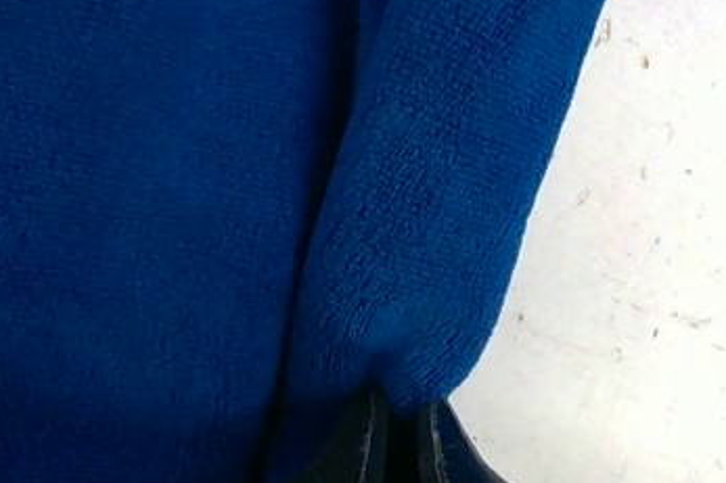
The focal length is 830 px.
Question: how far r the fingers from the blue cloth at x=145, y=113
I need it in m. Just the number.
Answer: 0.067

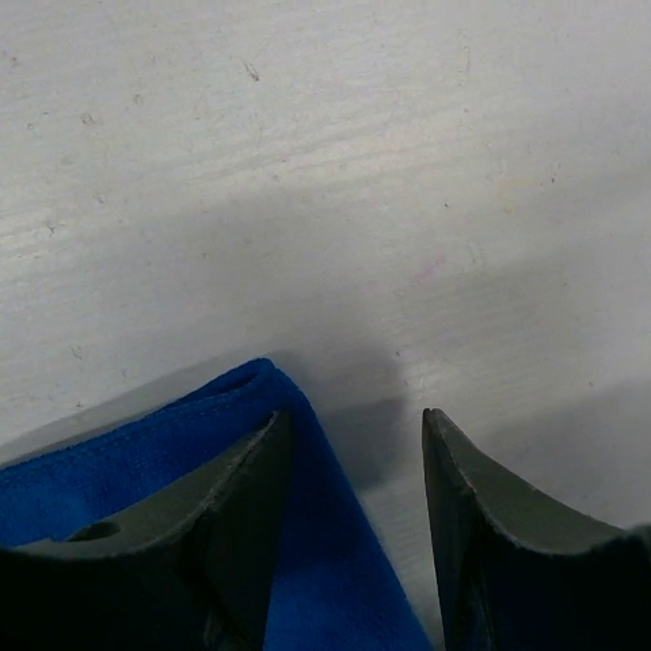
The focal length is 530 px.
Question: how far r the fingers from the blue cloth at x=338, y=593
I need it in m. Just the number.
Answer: 0.065

